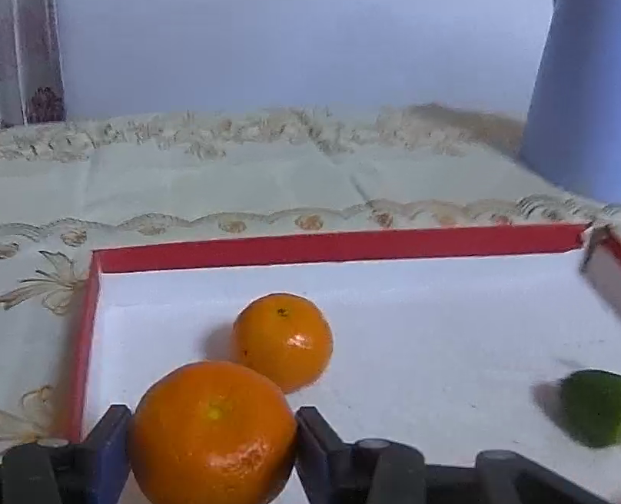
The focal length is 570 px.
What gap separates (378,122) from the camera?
2.016 ft

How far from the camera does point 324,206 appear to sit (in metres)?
0.418

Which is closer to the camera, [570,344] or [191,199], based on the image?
[570,344]

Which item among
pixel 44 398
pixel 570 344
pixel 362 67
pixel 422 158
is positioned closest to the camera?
pixel 44 398

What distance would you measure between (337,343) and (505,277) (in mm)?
128

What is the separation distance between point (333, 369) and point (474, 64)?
96.7 cm

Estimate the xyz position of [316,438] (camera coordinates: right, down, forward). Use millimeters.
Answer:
(2, 41, 121)

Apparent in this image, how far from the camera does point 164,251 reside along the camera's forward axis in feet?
0.937

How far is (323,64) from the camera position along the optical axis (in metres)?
1.107

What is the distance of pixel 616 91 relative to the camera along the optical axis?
0.460 metres

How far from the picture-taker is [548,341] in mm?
298

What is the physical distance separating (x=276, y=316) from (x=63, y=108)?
1.184m

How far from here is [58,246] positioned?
339 mm

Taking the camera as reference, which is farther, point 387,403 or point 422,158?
point 422,158

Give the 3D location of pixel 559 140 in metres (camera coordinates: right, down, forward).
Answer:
(0.240, -0.106, 0.505)

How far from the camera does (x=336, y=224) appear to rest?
39.1 cm

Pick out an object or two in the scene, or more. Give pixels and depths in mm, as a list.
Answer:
- red tray (340, 246): 312 mm
- mandarin (214, 443): 123 mm

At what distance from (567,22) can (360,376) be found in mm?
408
